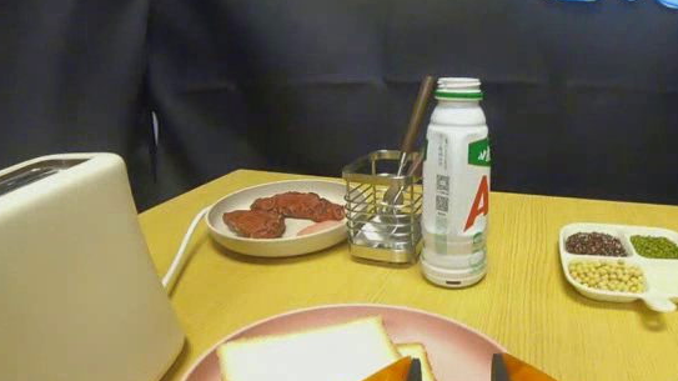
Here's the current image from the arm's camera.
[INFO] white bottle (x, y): [456, 185]
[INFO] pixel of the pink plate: [465, 336]
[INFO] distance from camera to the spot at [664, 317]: 9.7 in
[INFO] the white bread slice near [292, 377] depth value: 6.2 in
